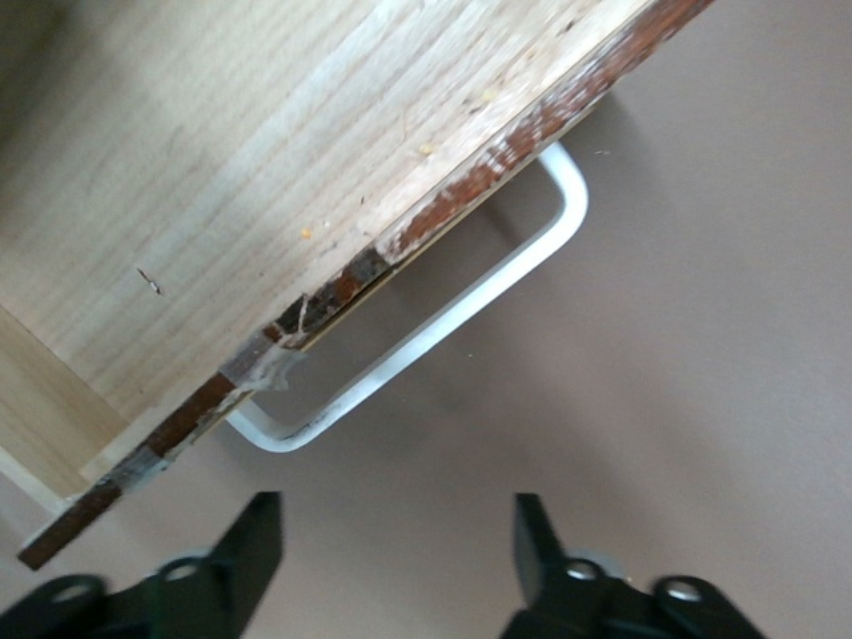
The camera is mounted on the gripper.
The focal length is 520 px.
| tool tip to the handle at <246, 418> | 9 cm |
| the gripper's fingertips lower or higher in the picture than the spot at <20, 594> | higher |
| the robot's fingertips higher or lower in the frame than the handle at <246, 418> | lower |
